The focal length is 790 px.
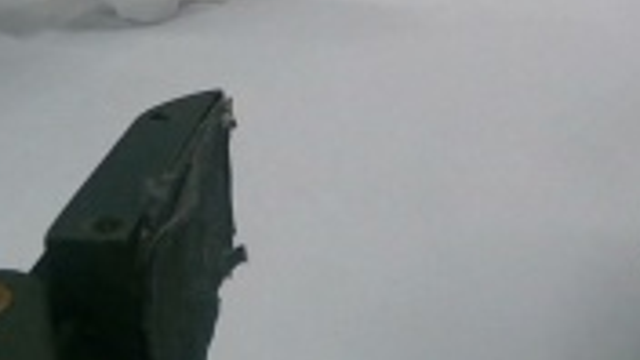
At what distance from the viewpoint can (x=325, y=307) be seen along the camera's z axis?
201 millimetres

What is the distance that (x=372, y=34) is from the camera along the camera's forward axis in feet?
1.025

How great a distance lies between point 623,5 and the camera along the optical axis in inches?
11.72

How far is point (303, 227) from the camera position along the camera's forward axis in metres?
0.227

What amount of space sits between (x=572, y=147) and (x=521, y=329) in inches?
2.87

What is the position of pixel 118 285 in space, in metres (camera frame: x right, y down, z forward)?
(-0.018, 0.009, 0.073)

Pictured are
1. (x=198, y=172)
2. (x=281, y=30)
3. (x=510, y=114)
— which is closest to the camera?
(x=198, y=172)

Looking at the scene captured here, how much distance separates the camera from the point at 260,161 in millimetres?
256

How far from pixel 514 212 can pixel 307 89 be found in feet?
0.333

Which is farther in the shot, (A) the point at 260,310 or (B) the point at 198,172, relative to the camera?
(A) the point at 260,310

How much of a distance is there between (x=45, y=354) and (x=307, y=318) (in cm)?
13.8

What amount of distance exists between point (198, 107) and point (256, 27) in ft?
0.800

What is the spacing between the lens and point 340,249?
21.7 cm

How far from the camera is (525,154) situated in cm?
23.5

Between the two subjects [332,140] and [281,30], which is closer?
[332,140]

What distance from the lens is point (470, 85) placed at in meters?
0.271

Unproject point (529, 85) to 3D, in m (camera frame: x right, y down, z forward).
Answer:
(0.072, -0.032, 0.265)

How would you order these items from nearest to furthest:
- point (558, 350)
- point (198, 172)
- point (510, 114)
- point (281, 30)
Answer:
point (198, 172) < point (558, 350) < point (510, 114) < point (281, 30)

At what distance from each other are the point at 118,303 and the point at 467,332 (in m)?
0.127

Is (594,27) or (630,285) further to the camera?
(594,27)

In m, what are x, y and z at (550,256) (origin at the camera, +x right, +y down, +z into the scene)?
(0.059, 0.019, 0.200)

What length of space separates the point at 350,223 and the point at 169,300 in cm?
14.8

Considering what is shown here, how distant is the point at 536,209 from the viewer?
0.215 meters
